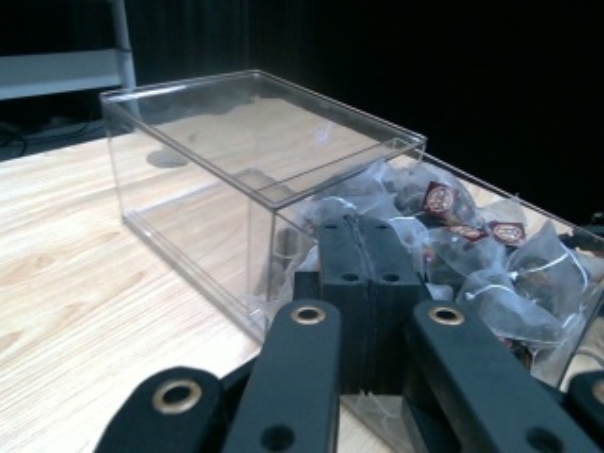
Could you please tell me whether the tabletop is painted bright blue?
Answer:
No, it isn't.
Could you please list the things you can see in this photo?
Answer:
There is a black gripper, clear plastic boxes, and several translucent bags with dark contents and red tags, on a light wooden table.
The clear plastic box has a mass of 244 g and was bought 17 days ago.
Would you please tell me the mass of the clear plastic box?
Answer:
The clear plastic box has a mass of 244 g.
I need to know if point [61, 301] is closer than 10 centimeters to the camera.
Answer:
No.
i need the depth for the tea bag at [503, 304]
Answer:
About 18.3 centimeters.
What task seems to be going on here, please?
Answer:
The gripper seems to be reaching toward a clear container of small bags, perhaps to pick one up.
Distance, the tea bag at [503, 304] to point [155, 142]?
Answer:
About 22.1 centimeters.
